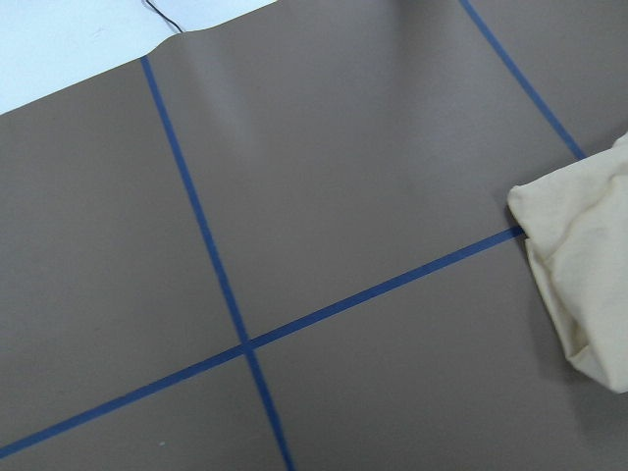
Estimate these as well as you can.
Estimate the camera's range to the spot at [598, 176]. Use cm. Roughly 44.4 cm.
Estimate the camera's range to the spot at [93, 25]. Use cm. Roughly 76.4 cm.
Estimate the camera's range to the spot at [37, 383]. Use cm. Roughly 46.8 cm.
Estimate the camera's range to the spot at [347, 190]. Use cm. Roughly 49.7 cm.
Estimate the camera's range to the spot at [193, 81]. Use cm. Roughly 56.9 cm.
Estimate the camera's range to the spot at [84, 123]. Use cm. Roughly 56.9 cm.
Camera-to-spot at [44, 122] range? Use cm. 57.6 cm.
Could you tell me how far apart the spot at [598, 176] and the spot at [84, 123] really are? Use cm. Straight line: 58.2 cm.
